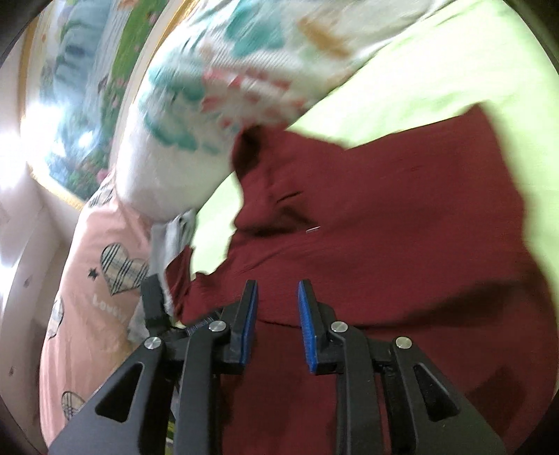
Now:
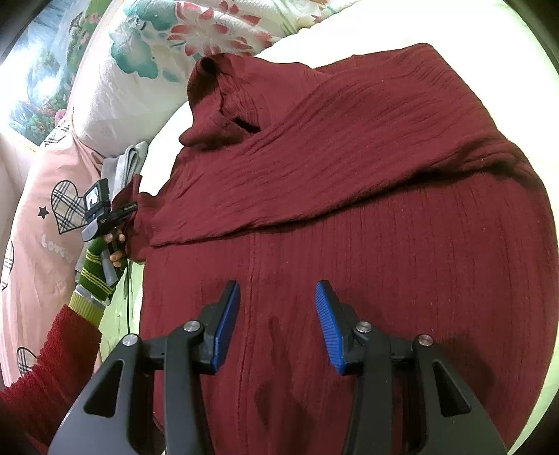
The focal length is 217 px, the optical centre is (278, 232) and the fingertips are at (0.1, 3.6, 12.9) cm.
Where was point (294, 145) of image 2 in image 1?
[340, 235]
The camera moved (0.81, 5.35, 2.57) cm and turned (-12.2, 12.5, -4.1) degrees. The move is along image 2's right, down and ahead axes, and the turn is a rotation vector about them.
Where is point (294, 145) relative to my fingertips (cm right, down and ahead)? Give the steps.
Same point in image 1: (340, 235)
Lens distortion: too large to triangulate
Estimated depth ≈ 19.0 cm
Right of the camera ≈ 1.5 cm
Down from the camera ≈ -8.0 cm
From the fingertips = (right, down, depth) − fingertips = (1.5, -8.0, 19.0) − (0.1, 3.6, 12.9) = (1.4, -11.6, 6.1) cm
Would the fingertips close on that exact spot? no
